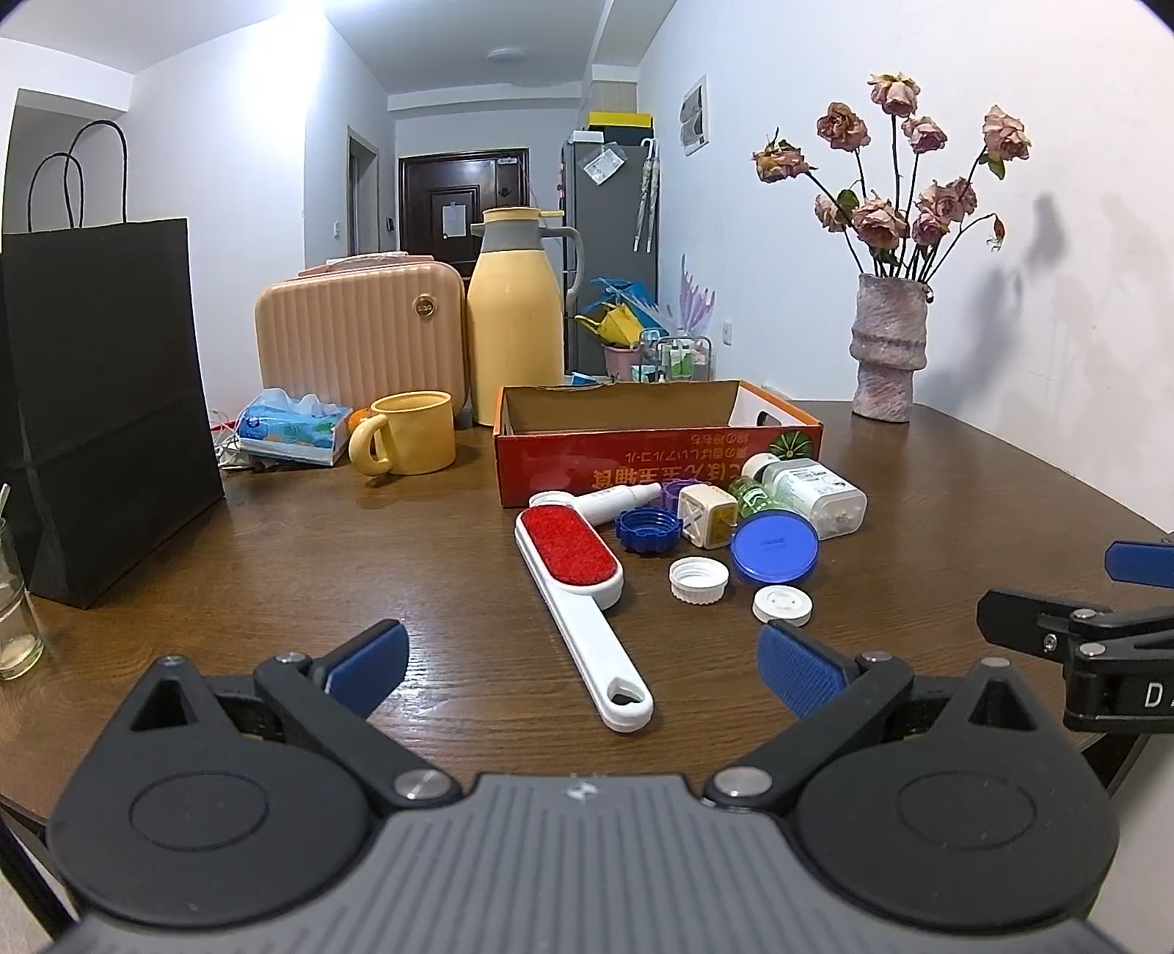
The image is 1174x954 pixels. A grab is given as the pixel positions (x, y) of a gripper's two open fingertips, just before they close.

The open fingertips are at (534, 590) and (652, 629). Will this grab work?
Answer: No

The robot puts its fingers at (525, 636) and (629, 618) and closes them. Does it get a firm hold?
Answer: Yes

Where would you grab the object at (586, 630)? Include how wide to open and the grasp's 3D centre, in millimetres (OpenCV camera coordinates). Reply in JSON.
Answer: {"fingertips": [[532, 613], [639, 592]], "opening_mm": 74, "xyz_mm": [1, 74, 354]}

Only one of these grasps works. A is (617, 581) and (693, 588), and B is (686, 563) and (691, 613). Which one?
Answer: B

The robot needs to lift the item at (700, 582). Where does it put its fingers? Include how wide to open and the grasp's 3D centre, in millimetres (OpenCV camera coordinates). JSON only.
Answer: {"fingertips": [[652, 579], [743, 596]], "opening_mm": 66, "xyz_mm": [78, 68, 374]}

